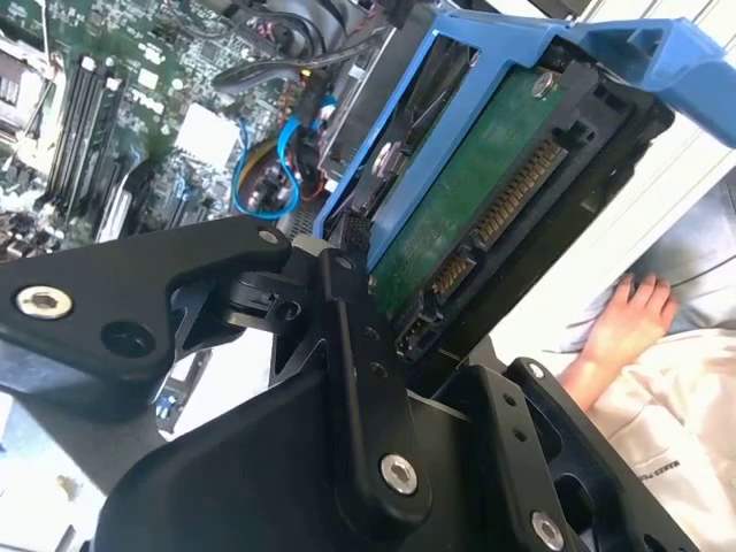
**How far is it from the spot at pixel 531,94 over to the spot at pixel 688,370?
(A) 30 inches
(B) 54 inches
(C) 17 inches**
(A)

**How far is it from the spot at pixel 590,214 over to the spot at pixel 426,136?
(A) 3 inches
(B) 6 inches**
(A)

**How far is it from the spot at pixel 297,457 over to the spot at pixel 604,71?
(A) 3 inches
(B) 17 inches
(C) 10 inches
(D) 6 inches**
(A)

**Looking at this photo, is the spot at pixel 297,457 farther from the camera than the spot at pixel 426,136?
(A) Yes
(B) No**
(B)

